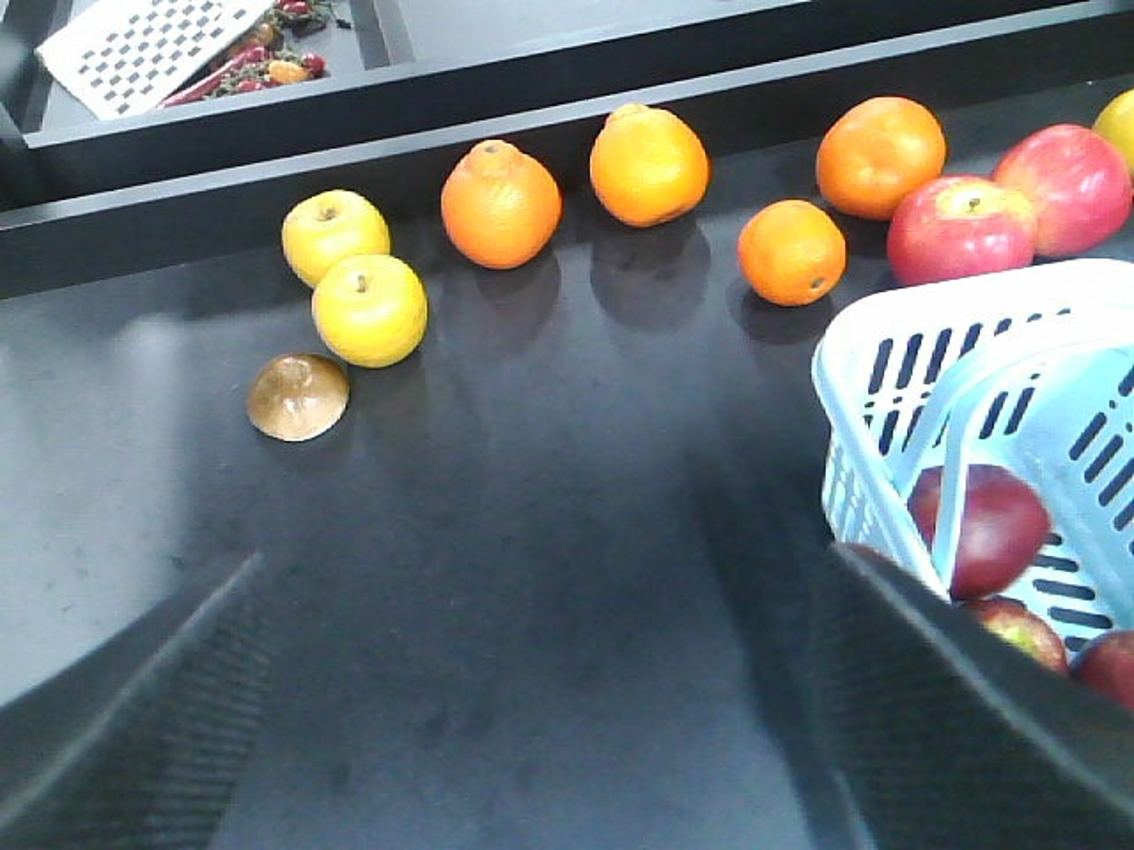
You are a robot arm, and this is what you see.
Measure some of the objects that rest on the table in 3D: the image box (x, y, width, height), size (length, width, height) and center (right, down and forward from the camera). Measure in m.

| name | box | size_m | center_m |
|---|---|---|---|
| yellow apple | [312, 253, 117, 115] | [0.077, 0.065, 0.066] | [-0.141, -0.074, 0.639] |
| orange fruit | [737, 198, 110, 108] | [0.064, 0.062, 0.070] | [0.162, -0.115, 0.646] |
| brown mushroom | [246, 352, 103, 91] | [0.063, 0.058, 0.027] | [-0.192, -0.018, 0.626] |

